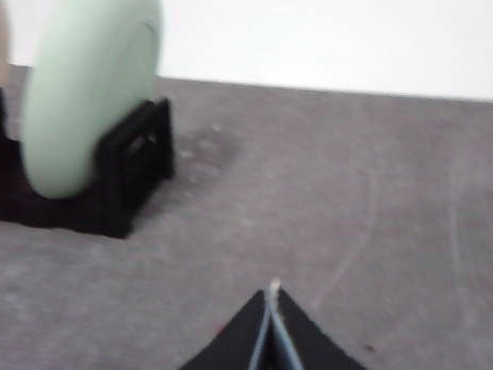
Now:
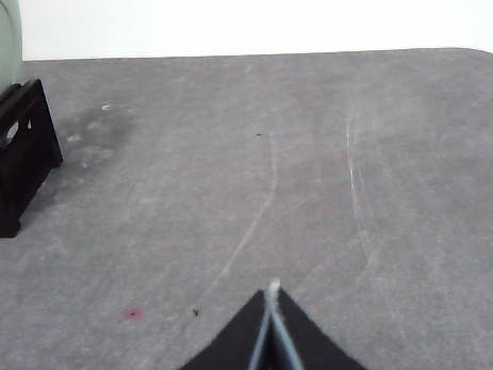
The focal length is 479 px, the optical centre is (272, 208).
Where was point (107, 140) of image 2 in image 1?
[215, 159]
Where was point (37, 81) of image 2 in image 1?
[165, 99]
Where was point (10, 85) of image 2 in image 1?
[143, 101]
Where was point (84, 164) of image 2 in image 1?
[193, 180]
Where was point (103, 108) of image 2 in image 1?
[215, 128]
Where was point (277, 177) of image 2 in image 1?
[374, 217]
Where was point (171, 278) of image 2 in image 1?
hidden
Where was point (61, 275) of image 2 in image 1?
[162, 281]
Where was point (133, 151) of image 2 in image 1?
[237, 173]
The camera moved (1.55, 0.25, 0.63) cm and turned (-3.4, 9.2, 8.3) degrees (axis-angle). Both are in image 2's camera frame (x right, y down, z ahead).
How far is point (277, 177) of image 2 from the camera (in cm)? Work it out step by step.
Same point in image 1: (374, 217)
Lens distortion: small
With the camera's turn undone = (374, 217) rotated by (3.4, -9.2, -8.3) degrees = (294, 180)
Parallax in x = 294 − 277 = 17 px
Pixels from centre = 294 − 272 = 22 px
Depth = (focal length × move right − pixels from centre × move ahead) ÷ parallax = (479 × 1.55 − 22 × 0.63) ÷ 17 = (742.45 − 13.86) ÷ 17 = 728.59 ÷ 17 = 42.9 cm
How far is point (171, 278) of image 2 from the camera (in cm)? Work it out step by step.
Same point in image 1: hidden, so can't triangulate
Depth ≈ 31.4 cm
